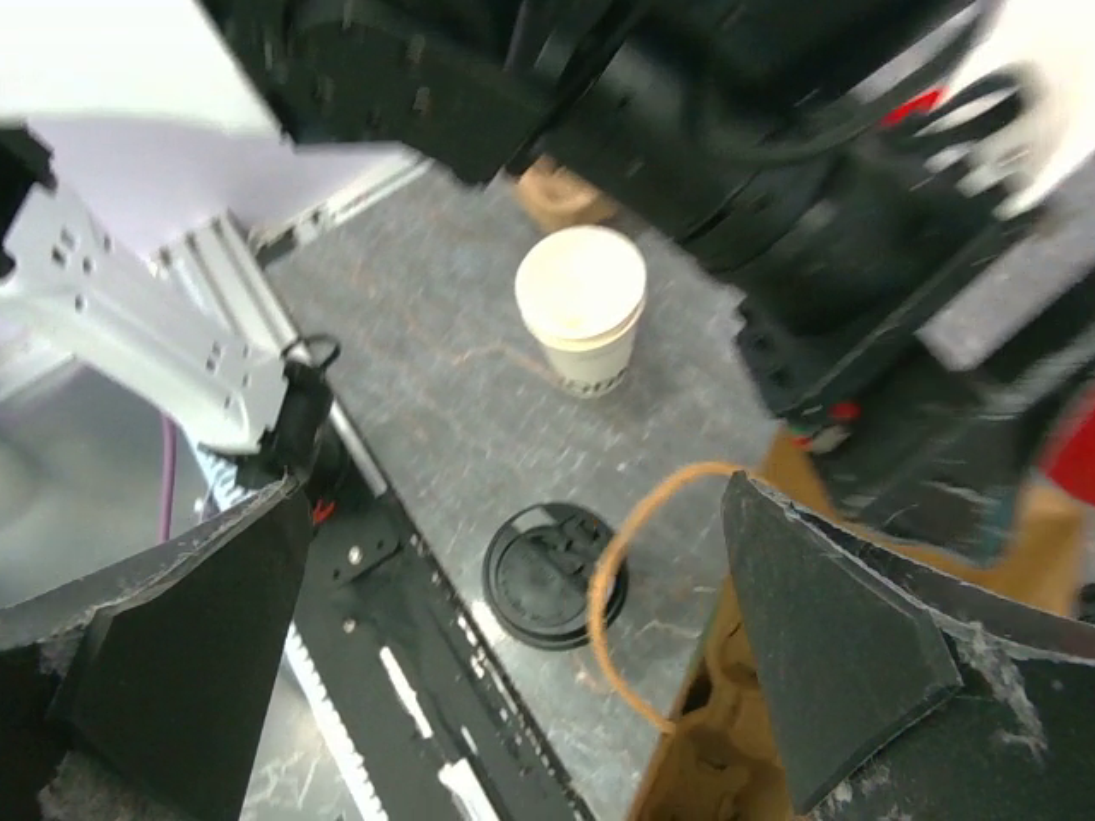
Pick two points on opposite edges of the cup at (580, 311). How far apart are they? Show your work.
Actual span ~ 8.3 cm
Edges: (520, 311), (642, 311)
Span in pixels = 642 - 520 = 122 px
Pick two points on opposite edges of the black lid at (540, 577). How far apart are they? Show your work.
Actual span ~ 8.5 cm
Edges: (526, 643), (558, 503)
Span in pixels = sqrt((558 - 526)**2 + (643 - 503)**2) = 144 px
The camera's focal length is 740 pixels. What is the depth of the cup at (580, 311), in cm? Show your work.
Distance from the camera = focal length * actual span / span in pixels = 740 * 8.3 / 122 = 50.3 cm
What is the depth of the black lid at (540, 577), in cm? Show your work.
Distance from the camera = focal length * actual span / span in pixels = 740 * 8.5 / 144 = 43.7 cm
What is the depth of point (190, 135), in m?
0.672
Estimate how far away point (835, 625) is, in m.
0.098
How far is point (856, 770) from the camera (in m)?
0.092
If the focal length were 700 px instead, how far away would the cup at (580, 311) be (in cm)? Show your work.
Distance from the camera = focal length * actual span / span in pixels = 700 * 8.3 / 122 = 47.6 cm
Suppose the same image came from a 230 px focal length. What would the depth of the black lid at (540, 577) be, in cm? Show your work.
Distance from the camera = focal length * actual span / span in pixels = 230 * 8.5 / 144 = 13.6 cm
